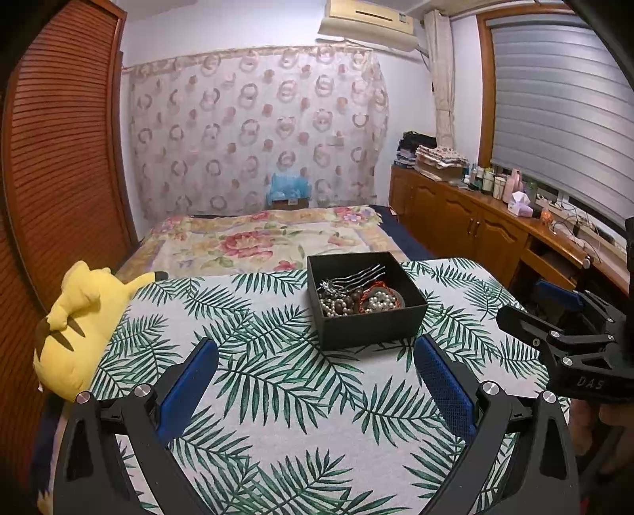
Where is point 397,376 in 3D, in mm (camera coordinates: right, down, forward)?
(90, 120, 244)

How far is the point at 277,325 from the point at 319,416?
0.136 meters

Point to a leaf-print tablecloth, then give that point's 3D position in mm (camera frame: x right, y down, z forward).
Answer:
(277, 380), at (-42, 119, 240)

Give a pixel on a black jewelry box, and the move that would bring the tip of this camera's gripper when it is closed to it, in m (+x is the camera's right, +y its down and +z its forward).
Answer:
(367,301), offset (0.070, 0.009, 0.201)

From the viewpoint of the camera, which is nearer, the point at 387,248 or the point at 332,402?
the point at 332,402

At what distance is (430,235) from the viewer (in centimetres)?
173.5

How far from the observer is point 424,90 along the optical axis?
67.50 inches

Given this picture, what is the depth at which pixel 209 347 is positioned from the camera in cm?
10.0

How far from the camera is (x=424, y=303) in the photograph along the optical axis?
26.7 centimetres

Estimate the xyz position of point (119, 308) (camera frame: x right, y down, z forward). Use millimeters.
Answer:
(-532, 104, 493)

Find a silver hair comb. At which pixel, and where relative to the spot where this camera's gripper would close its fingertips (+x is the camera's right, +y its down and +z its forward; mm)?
(355, 277), offset (58, -23, 235)

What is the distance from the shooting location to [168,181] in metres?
1.744

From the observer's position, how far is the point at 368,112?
179.8 cm

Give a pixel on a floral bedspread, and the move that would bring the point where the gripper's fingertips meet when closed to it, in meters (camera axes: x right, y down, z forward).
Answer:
(258, 242), offset (-0.283, -0.168, 1.021)

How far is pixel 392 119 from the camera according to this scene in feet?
6.154

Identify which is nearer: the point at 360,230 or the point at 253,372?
the point at 253,372

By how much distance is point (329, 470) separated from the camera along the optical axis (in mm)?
159

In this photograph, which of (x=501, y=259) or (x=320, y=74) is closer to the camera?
(x=501, y=259)

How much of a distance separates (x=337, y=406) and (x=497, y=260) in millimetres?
1357

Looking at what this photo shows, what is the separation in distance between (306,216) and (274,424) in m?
1.304

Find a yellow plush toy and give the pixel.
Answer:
[75,321]

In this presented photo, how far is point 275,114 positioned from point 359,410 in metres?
2.098
